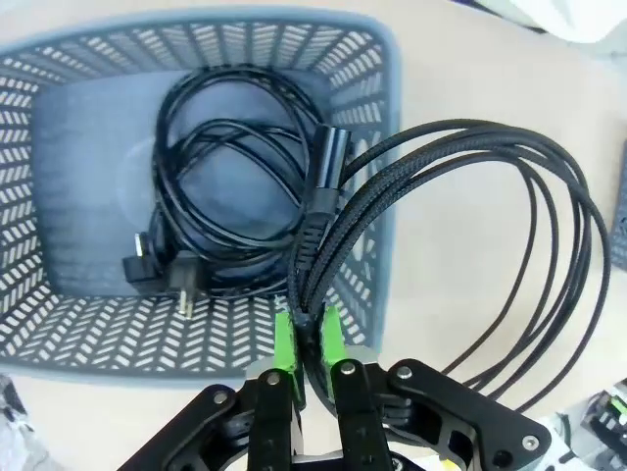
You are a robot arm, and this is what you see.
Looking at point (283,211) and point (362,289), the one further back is point (283,211).
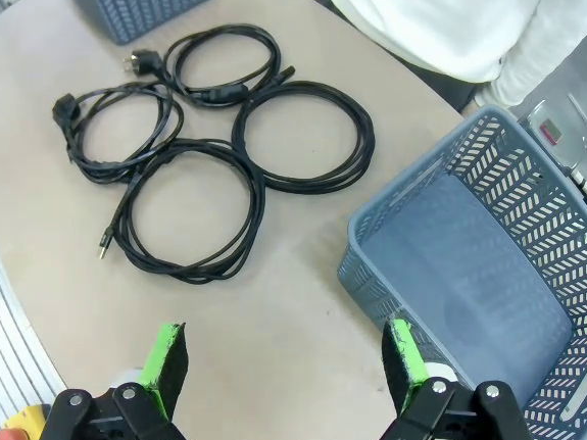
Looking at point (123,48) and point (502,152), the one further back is point (123,48).
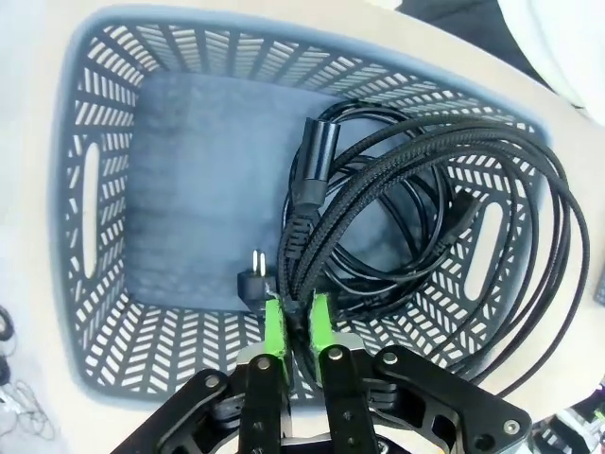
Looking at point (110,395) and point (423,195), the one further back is point (423,195).
